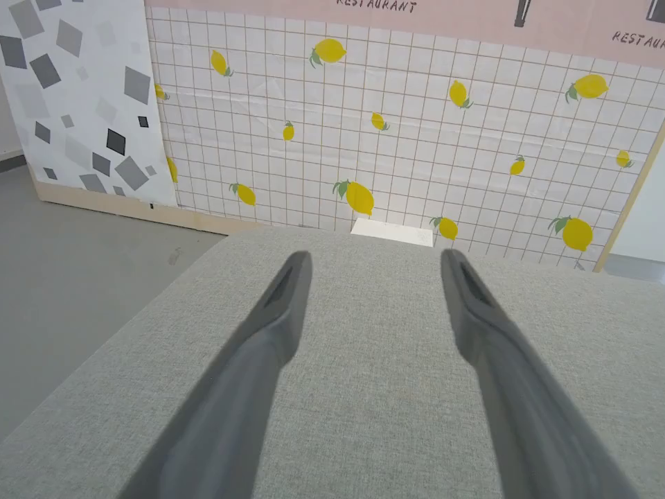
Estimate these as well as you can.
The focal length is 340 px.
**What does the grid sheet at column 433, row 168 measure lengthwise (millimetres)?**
About 1225 millimetres.

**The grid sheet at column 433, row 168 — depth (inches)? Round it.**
About 34 inches.

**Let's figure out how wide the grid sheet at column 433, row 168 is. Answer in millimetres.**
About 454 millimetres.

